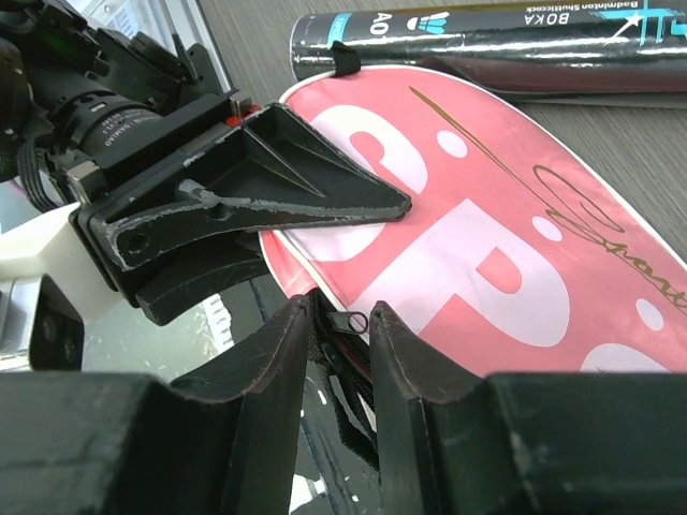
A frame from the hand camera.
> Between the spot at column 258, row 88 and the spot at column 171, row 206, which is at greater depth?
the spot at column 258, row 88
> Between the spot at column 234, row 490 and the spot at column 29, row 119, which is at greater depth?
the spot at column 29, row 119
> Between the spot at column 135, row 217 and the spot at column 273, row 420, which is at greater depth?
the spot at column 135, row 217
> More than 70mm between the camera and the spot at column 30, row 337? Write 1 for yes and 0 for no.
1
